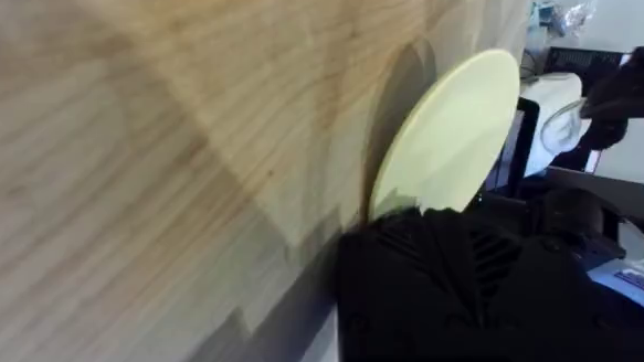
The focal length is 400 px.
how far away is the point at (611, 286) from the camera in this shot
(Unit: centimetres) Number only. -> 42.1
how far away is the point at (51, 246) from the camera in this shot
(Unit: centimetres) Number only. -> 6.1
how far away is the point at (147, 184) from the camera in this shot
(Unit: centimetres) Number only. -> 7.3
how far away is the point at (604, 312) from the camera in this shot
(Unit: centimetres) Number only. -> 13.0
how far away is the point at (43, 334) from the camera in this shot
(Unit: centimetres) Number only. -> 6.3
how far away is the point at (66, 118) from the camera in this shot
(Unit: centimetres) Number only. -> 5.8
